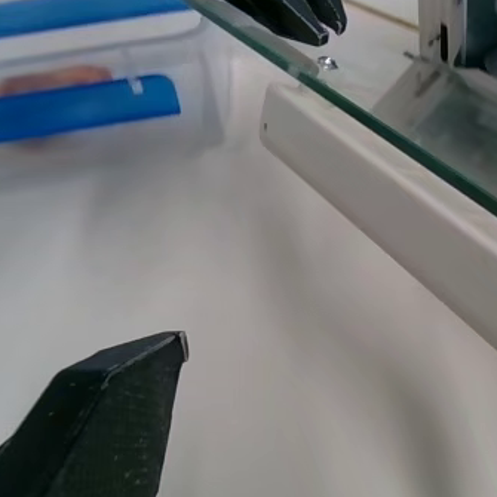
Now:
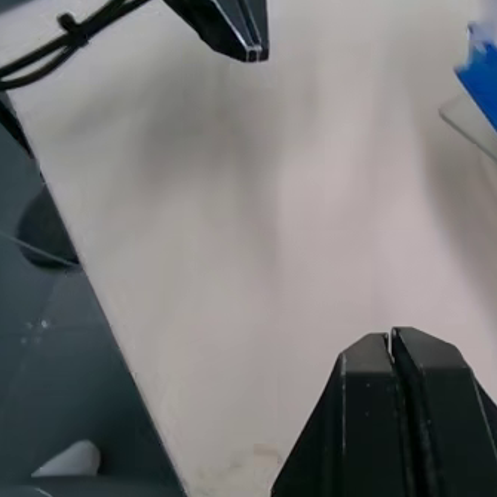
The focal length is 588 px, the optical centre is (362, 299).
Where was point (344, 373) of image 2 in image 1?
on the gripper
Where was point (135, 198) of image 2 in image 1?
out of view
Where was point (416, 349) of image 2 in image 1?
on the gripper
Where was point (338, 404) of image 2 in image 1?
on the gripper
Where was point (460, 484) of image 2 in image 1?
on the gripper
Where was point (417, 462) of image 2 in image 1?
on the gripper
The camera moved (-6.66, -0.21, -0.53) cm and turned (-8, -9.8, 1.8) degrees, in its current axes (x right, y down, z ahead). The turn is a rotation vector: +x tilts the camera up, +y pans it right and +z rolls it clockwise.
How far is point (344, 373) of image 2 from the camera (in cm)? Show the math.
Same point in image 1: it moves with the camera, so can't triangulate
Depth by eye: about 7.6 cm
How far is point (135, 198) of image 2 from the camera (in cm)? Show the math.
Same point in image 1: out of view, so can't triangulate
Depth by eye: about 32.0 cm
